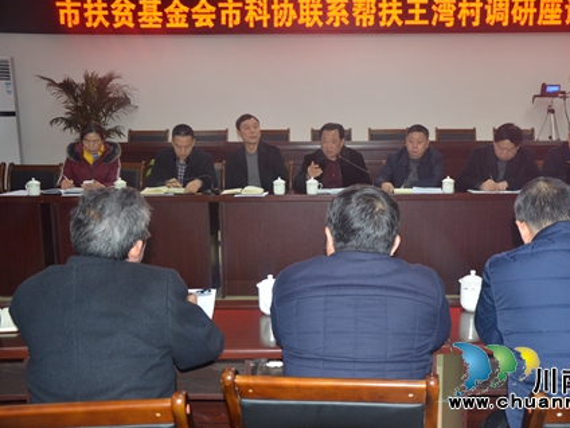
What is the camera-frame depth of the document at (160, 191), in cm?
495.2
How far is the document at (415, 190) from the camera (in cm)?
504.1
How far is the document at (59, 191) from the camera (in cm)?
494.2
